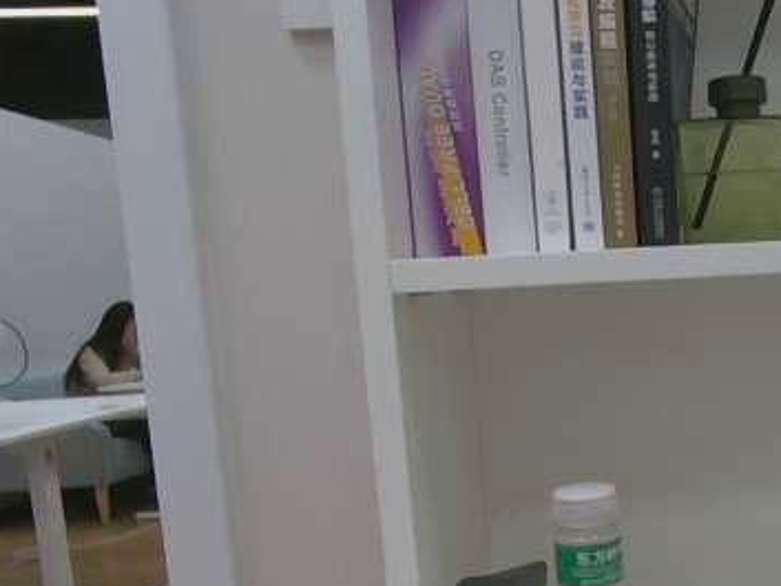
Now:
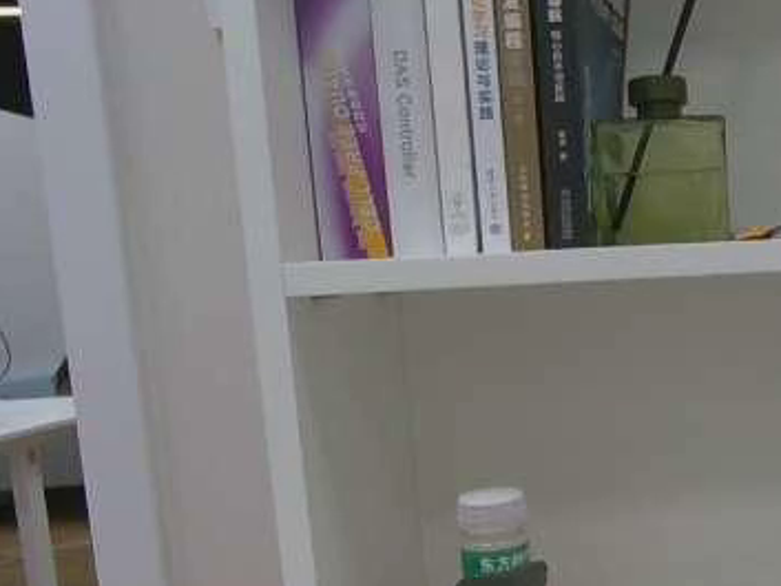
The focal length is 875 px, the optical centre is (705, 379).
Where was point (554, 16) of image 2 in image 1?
[648, 16]
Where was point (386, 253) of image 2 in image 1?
[479, 250]
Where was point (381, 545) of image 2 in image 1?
[461, 540]
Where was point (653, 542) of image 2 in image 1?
[717, 539]
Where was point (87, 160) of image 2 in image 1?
[162, 159]
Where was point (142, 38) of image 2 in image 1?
[217, 39]
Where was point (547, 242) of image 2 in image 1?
[639, 239]
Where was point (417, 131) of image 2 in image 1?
[511, 130]
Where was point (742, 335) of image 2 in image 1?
out of view
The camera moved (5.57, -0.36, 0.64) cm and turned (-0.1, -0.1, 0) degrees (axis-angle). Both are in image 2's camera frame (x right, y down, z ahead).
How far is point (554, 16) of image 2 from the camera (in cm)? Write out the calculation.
Match in image 1: (648, 16)
Lens distortion: small
Corrected for the turn = (648, 16) rotated by (0.1, 0.1, 0) degrees = (649, 14)
Parallax in x = 649 - 554 = 95 px
Pixels from centre = 649 - 705 = -56 px
Depth = (focal length * move right - pixels from centre * move ahead) / parallax = (875 * 5.57 - (-56) * 0.64) / 95 = (4873.75 - (-35.84)) / 95 = 4909.59 / 95 = 51.7 cm
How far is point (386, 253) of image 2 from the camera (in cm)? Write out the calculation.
Match in image 1: (479, 250)
Lens distortion: small
Corrected for the turn = (479, 250) rotated by (0.1, 0.1, 0) degrees = (481, 248)
Parallax in x = 481 - 386 = 95 px
Pixels from centre = 481 - 705 = -224 px
Depth = (focal length * move right - pixels from centre * move ahead) / parallax = (875 * 5.57 - (-224) * 0.64) / 95 = (4873.75 - (-143.36)) / 95 = 5017.11 / 95 = 52.8 cm
